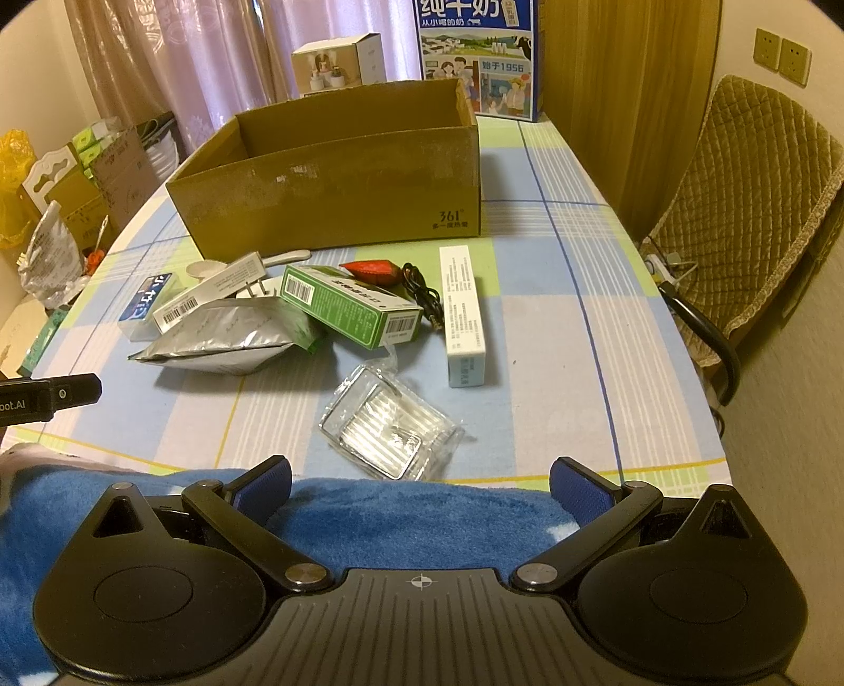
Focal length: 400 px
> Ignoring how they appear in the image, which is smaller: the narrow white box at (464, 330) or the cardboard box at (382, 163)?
The narrow white box
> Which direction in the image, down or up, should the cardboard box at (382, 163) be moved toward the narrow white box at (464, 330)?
Down
